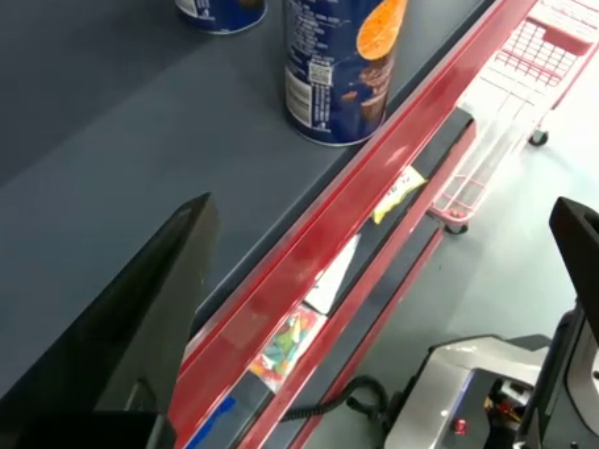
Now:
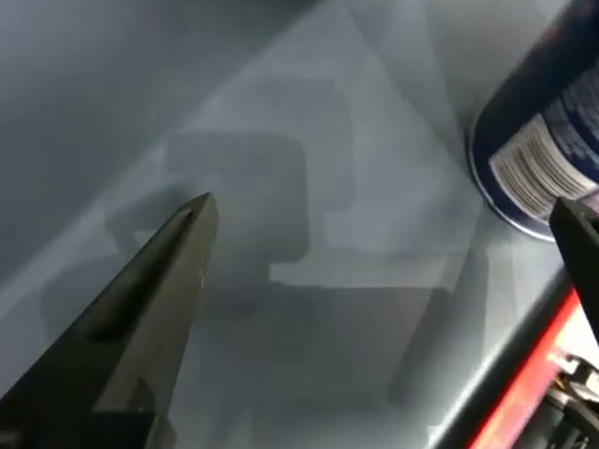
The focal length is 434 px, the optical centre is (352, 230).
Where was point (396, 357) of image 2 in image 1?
[232, 199]
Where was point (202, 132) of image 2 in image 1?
[130, 103]
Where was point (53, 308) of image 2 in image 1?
[38, 185]
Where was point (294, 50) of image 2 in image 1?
[185, 65]
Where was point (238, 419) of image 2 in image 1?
[140, 230]
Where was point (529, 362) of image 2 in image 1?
[311, 200]
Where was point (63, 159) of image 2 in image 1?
[50, 118]
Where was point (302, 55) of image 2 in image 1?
[189, 67]
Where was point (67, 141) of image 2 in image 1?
[53, 110]
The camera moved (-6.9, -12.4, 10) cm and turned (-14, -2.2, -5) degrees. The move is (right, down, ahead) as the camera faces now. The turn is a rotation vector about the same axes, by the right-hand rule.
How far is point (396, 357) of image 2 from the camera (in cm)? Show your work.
Same point in image 1: (232, 199)
Lens distortion: small
With the camera's turn undone = (232, 199) rotated by (14, 2.2, 5) degrees = (252, 79)
Shift in y = 79 - 357 = -278 px
Pixels from centre = 79 - 230 = -151 px
Depth = (focal length * move down - pixels from centre * move ahead) / shift = (434 * (-12.4) - (-151) * 10) / (-278) = (-5381.6 - (-1510)) / (-278) = -3871.6 / (-278) = 13.9 cm
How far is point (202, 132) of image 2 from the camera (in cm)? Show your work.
Same point in image 1: (130, 103)
Lens distortion: small
With the camera's turn undone = (130, 103) rotated by (14, 2.2, 5) degrees = (144, -41)
Shift in y = -41 - 132 = -173 px
Pixels from centre = -41 - 230 = -271 px
Depth = (focal length * move down - pixels from centre * move ahead) / shift = (434 * (-12.4) - (-271) * 10) / (-173) = (-5381.6 - (-2710)) / (-173) = -2671.6 / (-173) = 15.4 cm
